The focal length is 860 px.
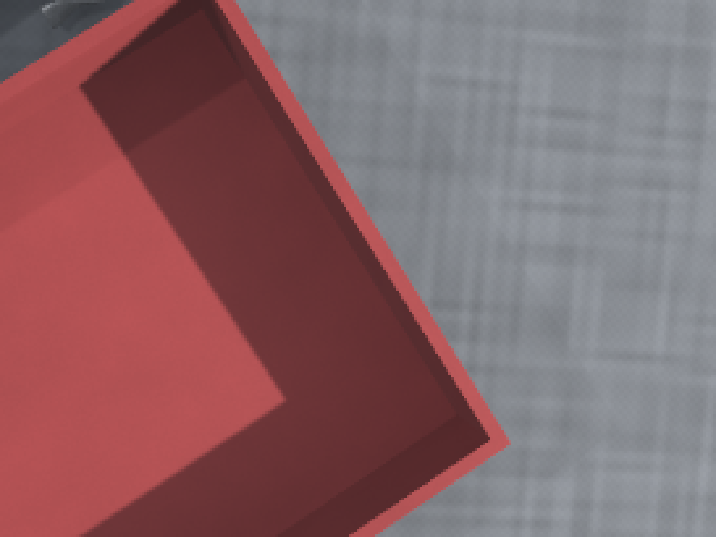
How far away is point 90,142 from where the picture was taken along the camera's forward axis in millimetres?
209

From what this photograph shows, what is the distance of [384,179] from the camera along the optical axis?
0.743 ft

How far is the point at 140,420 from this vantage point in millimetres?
215

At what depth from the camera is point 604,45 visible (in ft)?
0.773

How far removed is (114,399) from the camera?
214 millimetres

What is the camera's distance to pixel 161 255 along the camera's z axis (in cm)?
21.4

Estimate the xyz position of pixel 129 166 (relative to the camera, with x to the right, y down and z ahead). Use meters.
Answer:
(-0.057, -0.025, 0.211)

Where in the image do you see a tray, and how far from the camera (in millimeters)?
[48,391], 211 millimeters

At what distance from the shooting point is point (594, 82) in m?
0.236

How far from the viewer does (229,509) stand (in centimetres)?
22.1

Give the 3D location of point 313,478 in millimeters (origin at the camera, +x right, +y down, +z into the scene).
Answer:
(-12, 55, 224)
